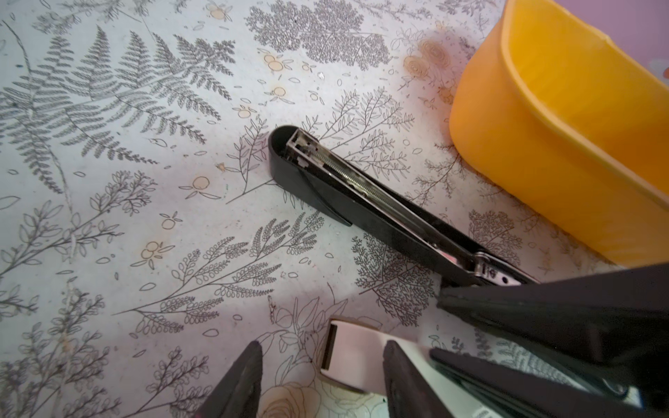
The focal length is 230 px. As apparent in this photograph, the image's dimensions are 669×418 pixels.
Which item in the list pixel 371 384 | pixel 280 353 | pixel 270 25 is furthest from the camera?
pixel 270 25

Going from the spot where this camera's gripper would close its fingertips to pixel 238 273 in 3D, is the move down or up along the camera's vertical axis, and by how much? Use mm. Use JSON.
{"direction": "up", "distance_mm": 23}

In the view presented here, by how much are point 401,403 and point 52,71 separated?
23.5 cm

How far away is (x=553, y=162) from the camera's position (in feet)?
0.521

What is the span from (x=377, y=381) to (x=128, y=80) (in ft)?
0.690

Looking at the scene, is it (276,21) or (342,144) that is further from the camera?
(276,21)

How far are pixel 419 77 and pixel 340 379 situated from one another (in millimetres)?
249

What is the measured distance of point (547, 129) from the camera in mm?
144

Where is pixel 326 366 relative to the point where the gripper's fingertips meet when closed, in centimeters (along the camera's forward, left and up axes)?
(1.3, -0.1, -1.2)

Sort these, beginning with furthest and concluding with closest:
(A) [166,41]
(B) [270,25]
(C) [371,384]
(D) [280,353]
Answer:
1. (B) [270,25]
2. (A) [166,41]
3. (D) [280,353]
4. (C) [371,384]

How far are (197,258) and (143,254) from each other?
2.5cm

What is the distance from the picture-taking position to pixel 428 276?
0.158 metres

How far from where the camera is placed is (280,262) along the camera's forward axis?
0.135 metres

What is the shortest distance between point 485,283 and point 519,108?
105 mm

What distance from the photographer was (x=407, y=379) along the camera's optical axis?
0.232 ft

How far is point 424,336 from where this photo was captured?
0.144 meters

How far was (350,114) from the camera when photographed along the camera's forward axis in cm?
18.8

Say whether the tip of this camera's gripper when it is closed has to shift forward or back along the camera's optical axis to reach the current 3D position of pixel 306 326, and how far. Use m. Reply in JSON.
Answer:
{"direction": "forward", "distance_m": 0.033}

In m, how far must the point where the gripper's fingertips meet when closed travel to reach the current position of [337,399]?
0.045

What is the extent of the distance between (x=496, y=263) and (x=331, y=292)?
4.01 inches

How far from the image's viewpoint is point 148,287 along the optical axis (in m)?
0.114

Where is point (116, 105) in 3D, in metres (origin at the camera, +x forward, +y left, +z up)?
(0.139, 0.124, 0.064)

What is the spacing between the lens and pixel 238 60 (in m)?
0.175

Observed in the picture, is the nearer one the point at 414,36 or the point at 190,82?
the point at 190,82

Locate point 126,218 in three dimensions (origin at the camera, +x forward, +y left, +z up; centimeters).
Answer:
(12.1, 10.3, 0.0)

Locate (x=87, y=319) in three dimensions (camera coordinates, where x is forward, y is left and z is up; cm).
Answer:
(10.4, 10.6, -4.2)
